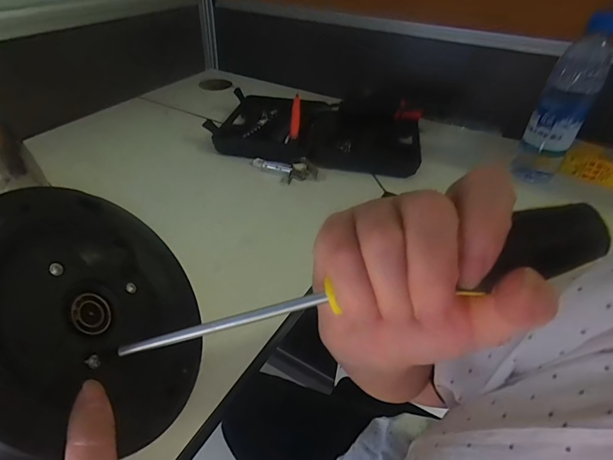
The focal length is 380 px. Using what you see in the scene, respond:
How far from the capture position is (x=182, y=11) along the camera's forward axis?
0.824 metres

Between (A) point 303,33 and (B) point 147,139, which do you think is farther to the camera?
(A) point 303,33

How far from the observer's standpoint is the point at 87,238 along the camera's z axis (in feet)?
0.721

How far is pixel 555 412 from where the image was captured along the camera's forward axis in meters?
0.209

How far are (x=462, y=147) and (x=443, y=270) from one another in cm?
61.5

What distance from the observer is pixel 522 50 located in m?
0.630

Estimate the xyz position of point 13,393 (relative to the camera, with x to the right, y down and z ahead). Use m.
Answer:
(-0.121, 0.068, 0.150)

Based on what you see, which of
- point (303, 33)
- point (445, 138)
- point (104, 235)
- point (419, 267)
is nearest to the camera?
point (419, 267)

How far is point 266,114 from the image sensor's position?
71.4 cm

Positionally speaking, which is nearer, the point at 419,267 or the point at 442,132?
the point at 419,267

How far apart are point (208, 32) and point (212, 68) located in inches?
3.34

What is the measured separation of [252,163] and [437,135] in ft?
1.140

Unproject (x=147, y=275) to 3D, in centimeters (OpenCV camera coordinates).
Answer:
(-10.7, 3.1, 24.9)

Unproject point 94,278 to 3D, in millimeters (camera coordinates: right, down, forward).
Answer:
(-125, 29, 215)

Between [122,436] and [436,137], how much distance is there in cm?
66.9

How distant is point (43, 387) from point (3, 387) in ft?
0.054

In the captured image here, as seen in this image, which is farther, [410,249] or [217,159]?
[217,159]

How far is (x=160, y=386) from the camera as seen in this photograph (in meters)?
0.211

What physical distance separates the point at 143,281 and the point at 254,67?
84.3 centimetres

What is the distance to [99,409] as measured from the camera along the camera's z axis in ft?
0.547

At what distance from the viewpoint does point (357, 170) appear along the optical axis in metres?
0.603

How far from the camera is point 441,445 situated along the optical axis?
24.7 cm

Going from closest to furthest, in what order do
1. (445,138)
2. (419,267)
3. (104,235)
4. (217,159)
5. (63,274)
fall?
(419,267)
(63,274)
(104,235)
(217,159)
(445,138)
